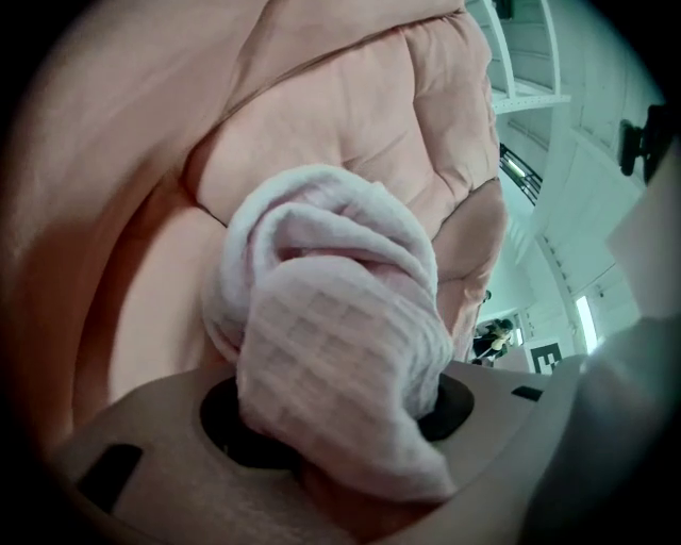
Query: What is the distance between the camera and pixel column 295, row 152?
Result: ~11 cm
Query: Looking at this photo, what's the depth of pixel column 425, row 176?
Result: ~22 cm
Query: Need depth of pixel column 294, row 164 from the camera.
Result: ~12 cm
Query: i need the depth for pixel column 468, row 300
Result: ~27 cm
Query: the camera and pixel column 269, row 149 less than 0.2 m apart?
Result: yes
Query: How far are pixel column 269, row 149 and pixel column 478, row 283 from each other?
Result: ~40 cm
